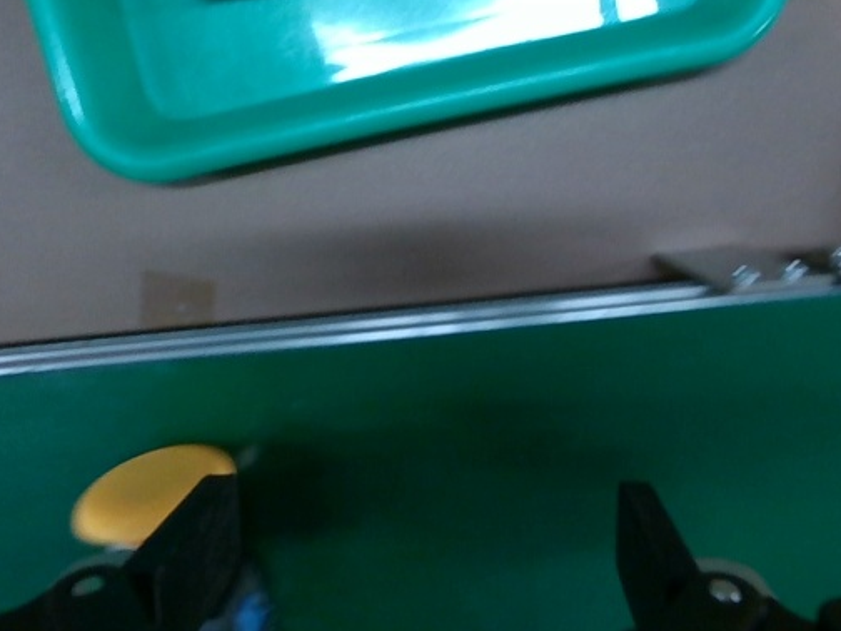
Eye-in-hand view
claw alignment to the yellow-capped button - left: 8 centimeters / down: 0 centimeters
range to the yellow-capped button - 17 centimeters
